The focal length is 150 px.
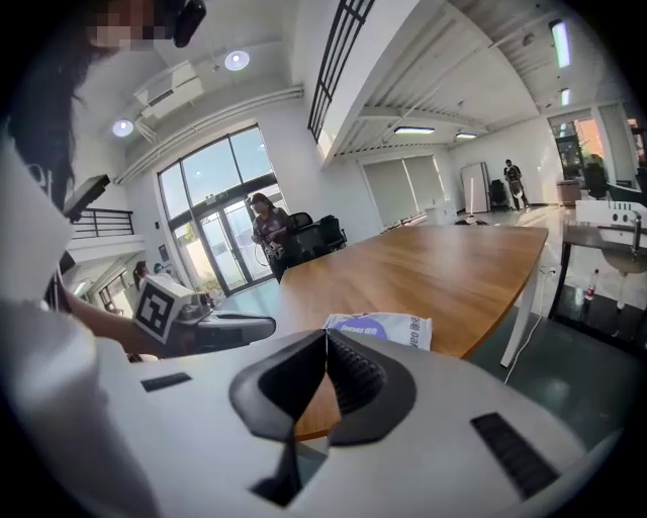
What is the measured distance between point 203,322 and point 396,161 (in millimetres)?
5625

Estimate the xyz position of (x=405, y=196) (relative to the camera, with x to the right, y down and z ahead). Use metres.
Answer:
(2.576, -1.862, 4.348)

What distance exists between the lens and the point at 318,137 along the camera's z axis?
3.21 metres

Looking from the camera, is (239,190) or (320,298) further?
(239,190)

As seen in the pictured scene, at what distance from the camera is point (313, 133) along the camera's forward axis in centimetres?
336.2

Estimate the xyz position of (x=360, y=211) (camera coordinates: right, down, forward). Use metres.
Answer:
(0.977, -1.192, 4.044)

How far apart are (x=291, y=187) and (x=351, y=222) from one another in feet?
5.92

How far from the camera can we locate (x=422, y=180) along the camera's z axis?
428.1cm

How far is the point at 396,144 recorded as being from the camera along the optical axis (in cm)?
369.2

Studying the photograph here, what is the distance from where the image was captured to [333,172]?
3788 mm

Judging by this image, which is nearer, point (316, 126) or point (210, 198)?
point (316, 126)

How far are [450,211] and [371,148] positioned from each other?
290.2cm

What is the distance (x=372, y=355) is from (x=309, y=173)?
423.8 centimetres

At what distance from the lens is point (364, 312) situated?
1.153 feet

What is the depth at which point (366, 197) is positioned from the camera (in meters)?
4.04

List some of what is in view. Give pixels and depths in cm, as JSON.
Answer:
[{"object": "pack", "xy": [382, 329], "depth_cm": 23.6}]

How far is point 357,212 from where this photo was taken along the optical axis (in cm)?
403.2

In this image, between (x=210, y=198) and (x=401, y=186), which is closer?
(x=210, y=198)
